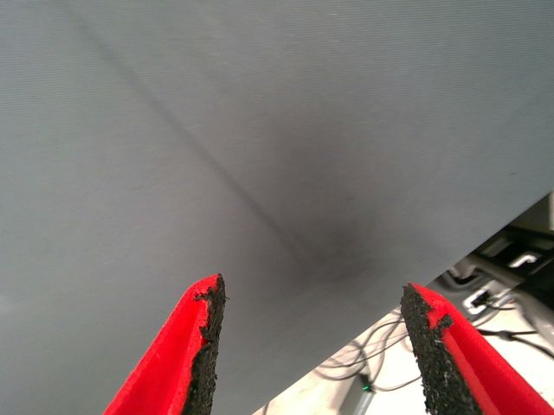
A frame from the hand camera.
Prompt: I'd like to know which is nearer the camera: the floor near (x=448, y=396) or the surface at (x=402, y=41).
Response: I'd say the floor near (x=448, y=396).

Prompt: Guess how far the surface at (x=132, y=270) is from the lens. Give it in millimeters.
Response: 213 millimeters from the camera.

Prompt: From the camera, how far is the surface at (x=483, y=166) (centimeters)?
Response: The surface at (x=483, y=166) sits about 21.2 centimeters away.

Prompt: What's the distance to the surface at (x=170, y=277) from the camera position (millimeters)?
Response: Around 217 millimeters.

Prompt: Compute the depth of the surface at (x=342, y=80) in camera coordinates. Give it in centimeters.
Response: It's roughly 19.2 centimeters from the lens.

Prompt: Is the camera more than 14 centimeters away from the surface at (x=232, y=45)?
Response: Yep.

